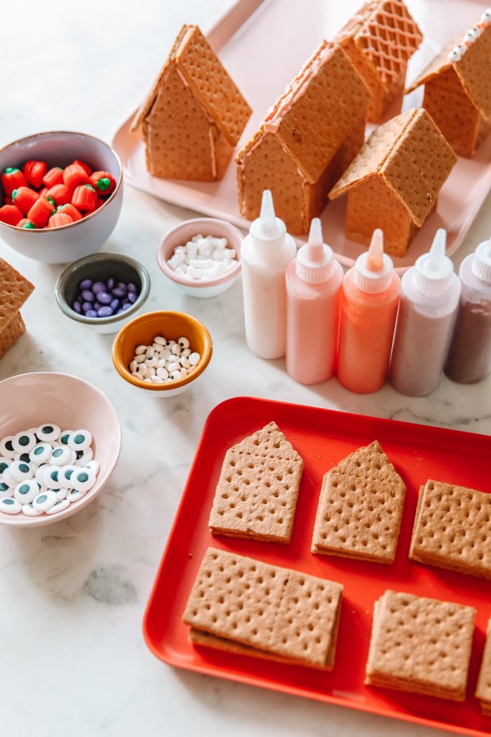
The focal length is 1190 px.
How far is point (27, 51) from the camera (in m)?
1.177
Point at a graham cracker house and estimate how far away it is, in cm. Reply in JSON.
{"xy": [305, 141], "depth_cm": 90.9}
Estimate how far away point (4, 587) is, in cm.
81.6
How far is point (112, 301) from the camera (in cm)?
92.3
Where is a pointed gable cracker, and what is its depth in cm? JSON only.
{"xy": [257, 487], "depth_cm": 82.4}
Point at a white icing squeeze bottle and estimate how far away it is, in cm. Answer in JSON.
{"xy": [266, 281], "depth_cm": 85.2}
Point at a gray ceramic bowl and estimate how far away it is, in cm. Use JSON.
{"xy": [99, 274], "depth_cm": 93.8}
